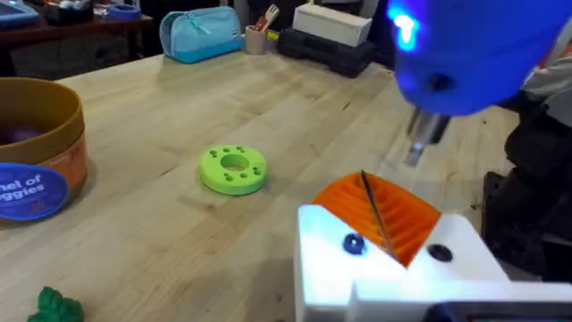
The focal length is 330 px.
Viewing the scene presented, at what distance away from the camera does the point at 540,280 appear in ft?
1.199

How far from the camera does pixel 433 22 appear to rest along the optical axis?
0.080 metres

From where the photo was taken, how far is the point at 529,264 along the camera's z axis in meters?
0.379

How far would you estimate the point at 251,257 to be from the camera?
1.098ft

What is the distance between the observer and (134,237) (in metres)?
0.331

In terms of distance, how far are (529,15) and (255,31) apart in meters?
0.802

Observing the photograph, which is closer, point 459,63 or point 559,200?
point 459,63

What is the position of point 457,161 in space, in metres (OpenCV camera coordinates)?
(0.305, -0.005, 0.571)

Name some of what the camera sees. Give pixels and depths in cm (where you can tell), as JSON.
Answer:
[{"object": "blue-headed screw", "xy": [353, 243]}, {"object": "green vegetable", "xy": [54, 306], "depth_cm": 23.7}, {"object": "holder", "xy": [393, 282]}, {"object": "bucket", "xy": [40, 152], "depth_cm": 28.6}]

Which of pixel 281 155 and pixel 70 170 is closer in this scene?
pixel 70 170

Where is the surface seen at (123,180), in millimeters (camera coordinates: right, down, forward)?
(-193, 19, 393)

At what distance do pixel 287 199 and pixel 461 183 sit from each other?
0.973 ft

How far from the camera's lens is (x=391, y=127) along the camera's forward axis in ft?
2.087

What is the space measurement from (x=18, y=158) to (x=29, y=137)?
0.346ft

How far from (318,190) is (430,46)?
36.4 cm

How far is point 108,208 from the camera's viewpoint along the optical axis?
1.161 feet

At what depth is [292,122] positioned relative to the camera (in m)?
0.583

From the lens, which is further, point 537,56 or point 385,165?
point 385,165
